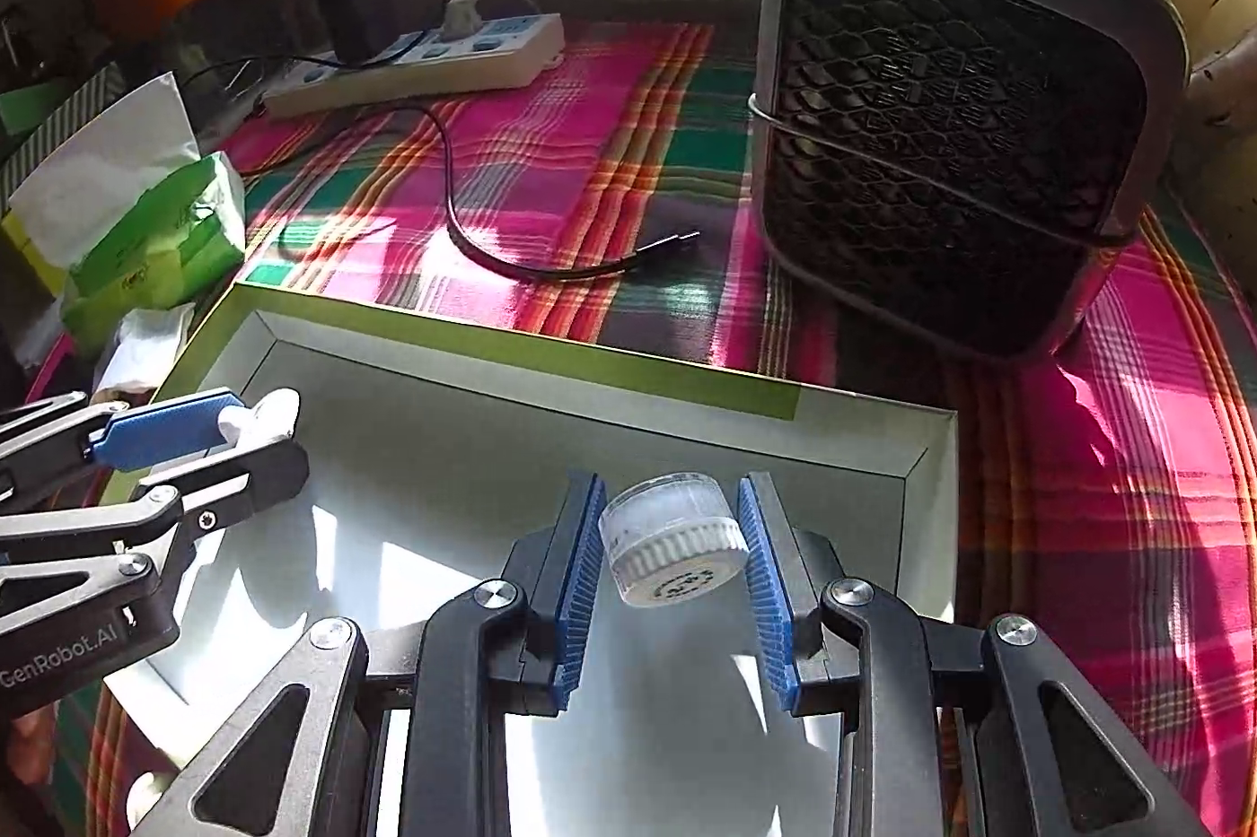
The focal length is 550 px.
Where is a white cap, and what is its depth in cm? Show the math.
Position in the image: (672, 535)
Endpoints: (609, 564), (732, 514)
Size in pixels = sqrt((732 - 609)**2 + (564 - 514)**2) = 133 px
True size ~ 2.5 cm
Depth = focal length * true size / size in pixels = 550 * 2.5 / 133 = 10.3 cm
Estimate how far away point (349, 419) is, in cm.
16.1
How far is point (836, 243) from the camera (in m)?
0.15
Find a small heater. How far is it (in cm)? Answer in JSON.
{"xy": [971, 77], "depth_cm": 9.9}
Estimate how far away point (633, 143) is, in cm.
25.2
